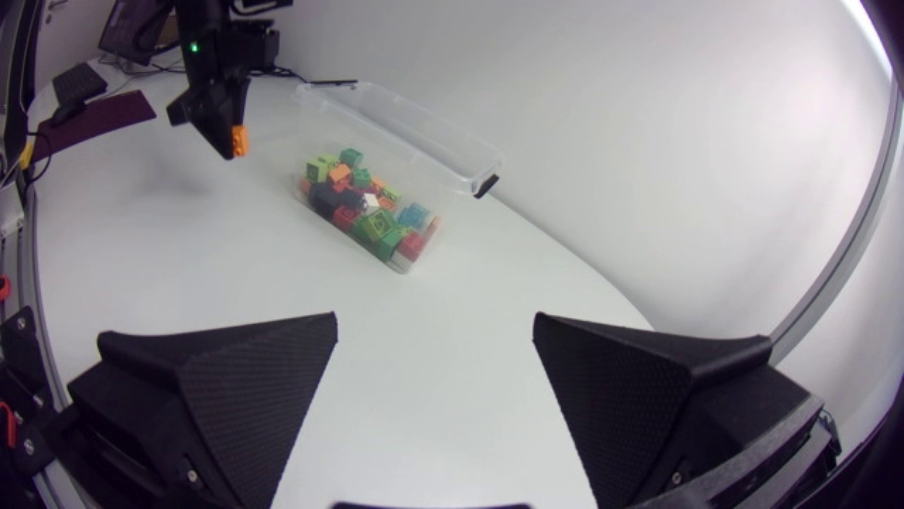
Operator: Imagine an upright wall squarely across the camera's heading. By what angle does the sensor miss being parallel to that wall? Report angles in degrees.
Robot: 35
